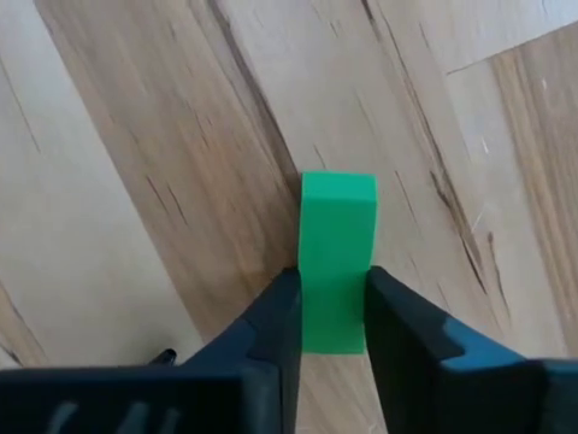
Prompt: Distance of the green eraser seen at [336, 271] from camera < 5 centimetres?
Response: no

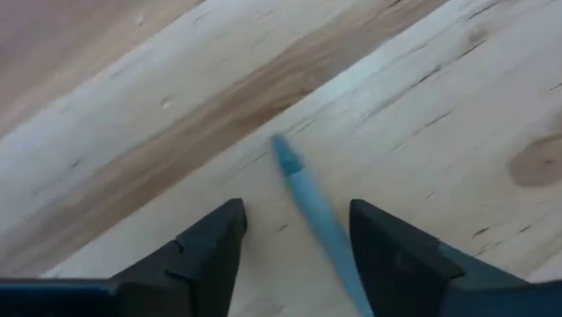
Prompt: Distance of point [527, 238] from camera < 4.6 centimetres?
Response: no

